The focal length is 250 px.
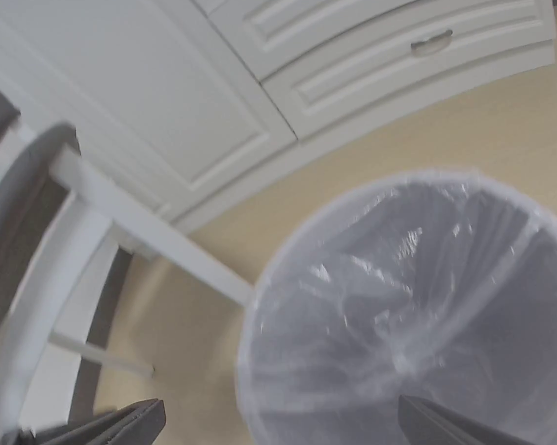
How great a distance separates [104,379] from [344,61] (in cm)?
125.3

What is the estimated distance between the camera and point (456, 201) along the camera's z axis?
15.4 centimetres

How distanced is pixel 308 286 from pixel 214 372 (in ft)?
1.353

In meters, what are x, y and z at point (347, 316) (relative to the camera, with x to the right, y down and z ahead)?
(0.056, 0.075, 0.191)

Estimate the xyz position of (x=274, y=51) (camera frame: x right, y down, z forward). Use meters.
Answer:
(-0.008, -0.374, 0.518)

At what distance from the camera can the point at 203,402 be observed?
17.09 inches

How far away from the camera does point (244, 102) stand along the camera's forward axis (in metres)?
0.604

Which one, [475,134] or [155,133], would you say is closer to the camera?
[475,134]

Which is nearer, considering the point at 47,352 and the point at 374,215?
the point at 374,215

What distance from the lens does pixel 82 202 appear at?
18.2 cm

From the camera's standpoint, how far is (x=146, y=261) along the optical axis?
103.3 centimetres

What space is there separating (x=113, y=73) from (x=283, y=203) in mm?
545

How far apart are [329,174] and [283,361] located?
1.821 feet

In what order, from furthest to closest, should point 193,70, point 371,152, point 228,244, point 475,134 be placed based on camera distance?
point 228,244 > point 371,152 > point 193,70 > point 475,134

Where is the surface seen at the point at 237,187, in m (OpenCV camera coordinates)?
(-0.127, -0.110, 0.799)

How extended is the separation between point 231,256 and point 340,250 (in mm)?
517

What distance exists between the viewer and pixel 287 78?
0.567m

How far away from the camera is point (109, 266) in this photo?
1.045m

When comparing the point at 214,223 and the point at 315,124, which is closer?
the point at 315,124

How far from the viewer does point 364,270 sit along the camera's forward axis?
200mm

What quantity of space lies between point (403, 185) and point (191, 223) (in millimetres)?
822

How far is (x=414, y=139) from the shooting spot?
22.17 inches

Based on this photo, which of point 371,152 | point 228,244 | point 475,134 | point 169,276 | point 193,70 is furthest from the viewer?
point 169,276
